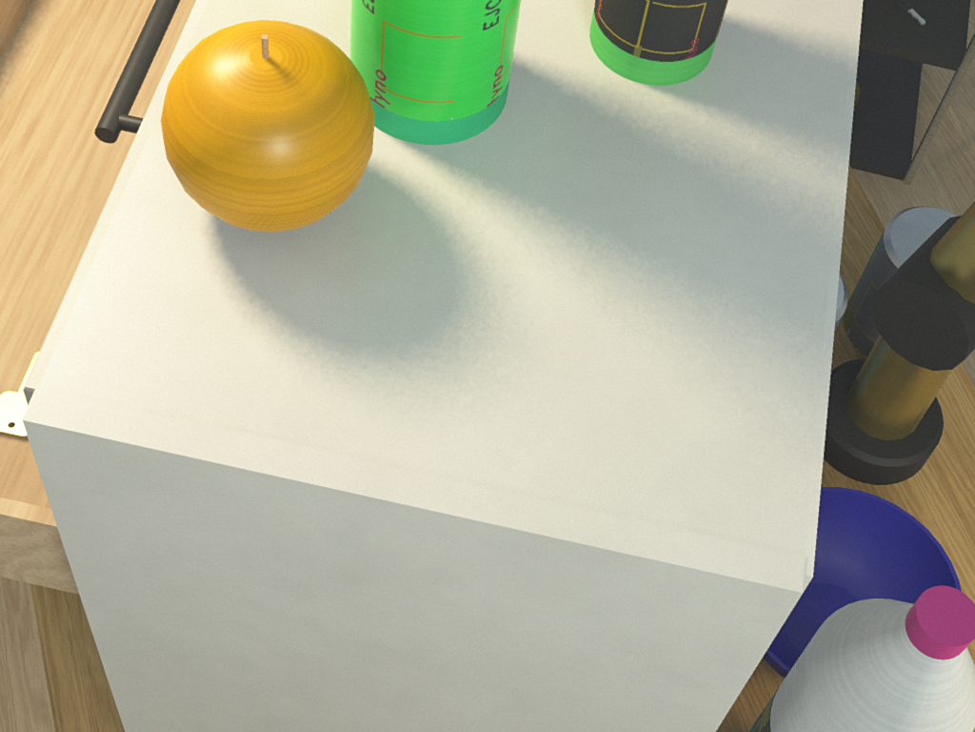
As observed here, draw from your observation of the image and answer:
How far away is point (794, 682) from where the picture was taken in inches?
30.58

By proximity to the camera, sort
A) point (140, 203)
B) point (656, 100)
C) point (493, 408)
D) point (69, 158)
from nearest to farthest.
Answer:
1. point (493, 408)
2. point (140, 203)
3. point (656, 100)
4. point (69, 158)

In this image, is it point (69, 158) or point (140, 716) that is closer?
point (140, 716)

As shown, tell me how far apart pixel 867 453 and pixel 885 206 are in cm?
132.3

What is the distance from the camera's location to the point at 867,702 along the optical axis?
0.721m

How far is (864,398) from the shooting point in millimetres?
1050

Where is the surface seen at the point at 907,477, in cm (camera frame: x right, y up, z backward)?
(30.4, -8.1, -108.5)

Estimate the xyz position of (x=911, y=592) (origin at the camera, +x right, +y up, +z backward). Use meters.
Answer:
(0.287, -0.153, -1.016)

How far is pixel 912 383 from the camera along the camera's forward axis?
3.301 feet

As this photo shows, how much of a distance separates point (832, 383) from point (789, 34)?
0.440 metres

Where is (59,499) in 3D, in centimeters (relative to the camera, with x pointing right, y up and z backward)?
(-17.1, -5.3, -60.0)

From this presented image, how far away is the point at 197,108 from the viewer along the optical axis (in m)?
0.554

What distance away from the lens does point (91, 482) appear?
0.582 meters

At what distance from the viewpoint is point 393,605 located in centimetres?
62.0

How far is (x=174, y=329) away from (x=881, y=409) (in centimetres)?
60.8

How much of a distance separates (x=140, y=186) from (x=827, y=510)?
58.2 centimetres

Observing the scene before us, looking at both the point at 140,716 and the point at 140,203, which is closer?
the point at 140,203

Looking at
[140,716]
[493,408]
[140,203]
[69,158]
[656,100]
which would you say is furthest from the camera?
[69,158]

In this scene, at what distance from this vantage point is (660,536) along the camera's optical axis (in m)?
0.548

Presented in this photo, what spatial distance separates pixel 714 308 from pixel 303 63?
190 millimetres

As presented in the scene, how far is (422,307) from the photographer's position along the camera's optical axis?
594mm

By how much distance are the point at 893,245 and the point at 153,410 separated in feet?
2.178
